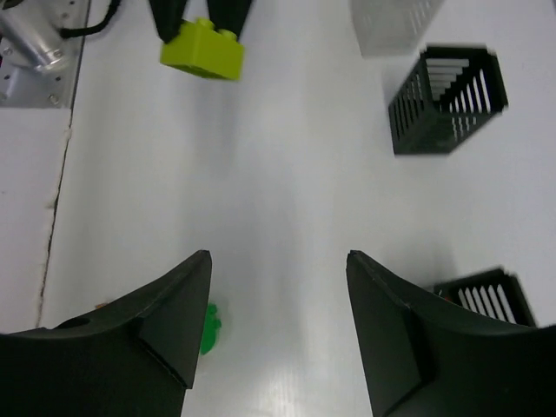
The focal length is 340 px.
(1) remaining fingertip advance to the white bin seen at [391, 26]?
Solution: The gripper's remaining advance to be level with the white bin is 369 millimeters.
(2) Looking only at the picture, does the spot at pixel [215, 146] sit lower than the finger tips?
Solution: No.
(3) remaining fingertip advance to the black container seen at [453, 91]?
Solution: The gripper's remaining advance to be level with the black container seen at [453, 91] is 306 millimeters.
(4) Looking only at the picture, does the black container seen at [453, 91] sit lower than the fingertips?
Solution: No.
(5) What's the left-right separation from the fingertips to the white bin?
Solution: Seen from the wrist camera, the white bin is offset from the fingertips by 140 millimeters right.
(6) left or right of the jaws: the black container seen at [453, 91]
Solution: Compared with the jaws, the black container seen at [453, 91] is off to the right.
